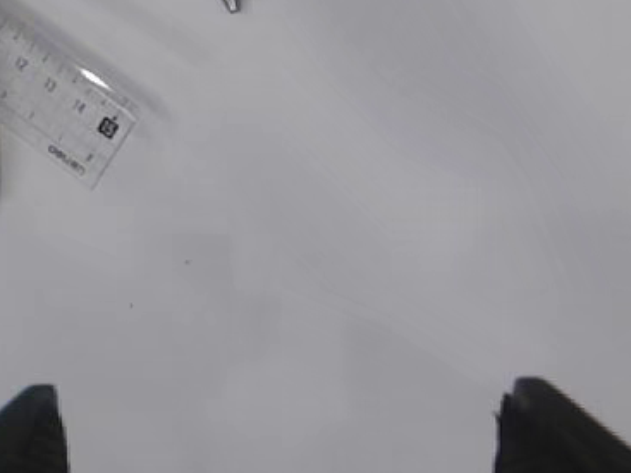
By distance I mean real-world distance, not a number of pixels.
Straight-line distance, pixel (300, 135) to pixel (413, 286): 2.3 inches.
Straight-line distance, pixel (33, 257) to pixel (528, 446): 7.8 inches.
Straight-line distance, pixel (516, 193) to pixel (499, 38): 1.8 inches.
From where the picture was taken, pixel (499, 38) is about 9.5 inches away.
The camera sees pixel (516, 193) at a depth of 10.0 inches.
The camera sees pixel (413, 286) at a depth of 10.4 inches.
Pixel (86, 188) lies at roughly 10.2 inches from the camera.
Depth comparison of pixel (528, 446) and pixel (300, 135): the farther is pixel (300, 135).
